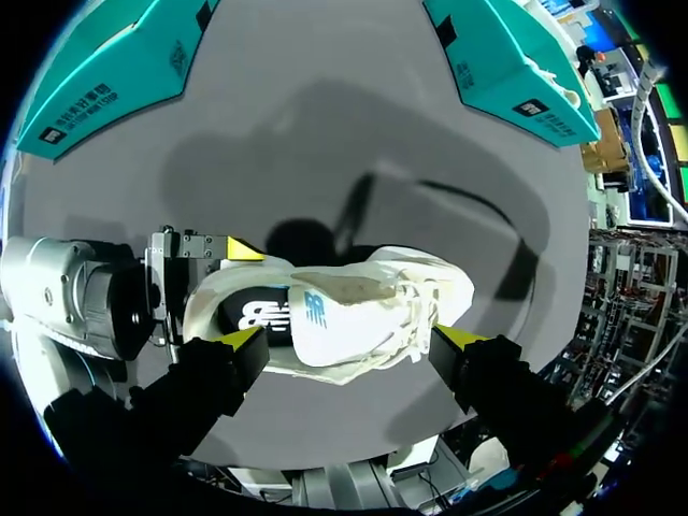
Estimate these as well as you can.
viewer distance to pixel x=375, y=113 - 24 cm
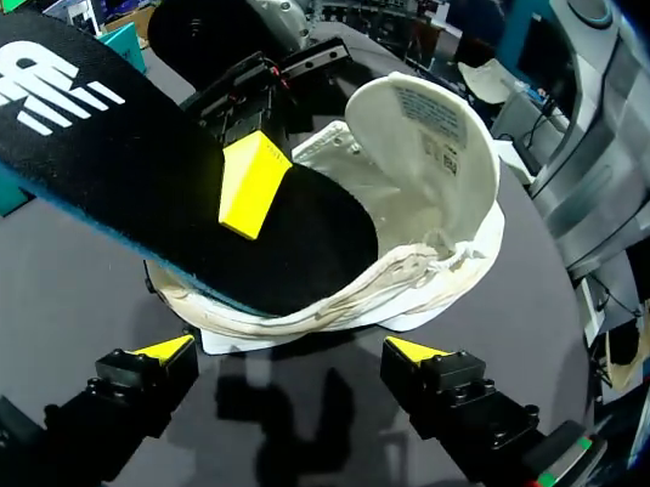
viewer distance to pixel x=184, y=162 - 8 cm
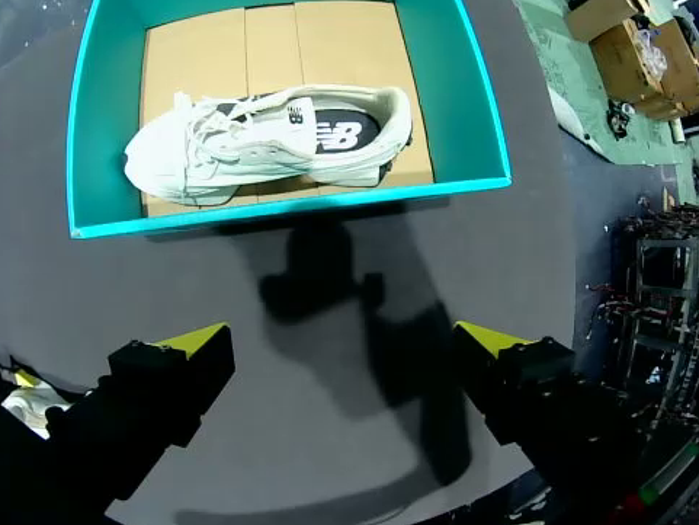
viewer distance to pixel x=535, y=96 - 39 cm
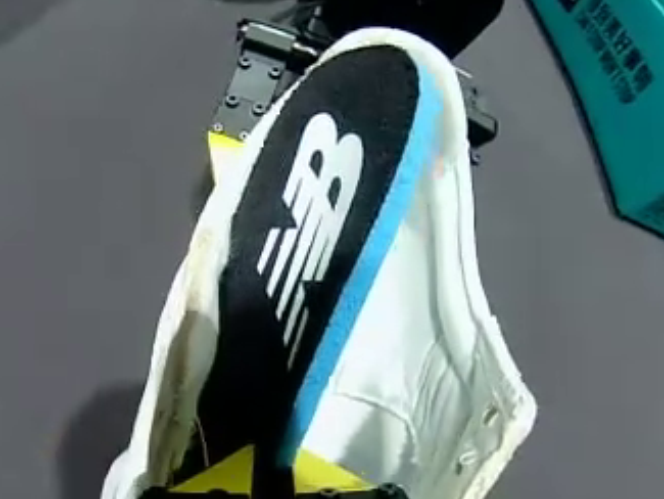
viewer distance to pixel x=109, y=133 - 22 cm
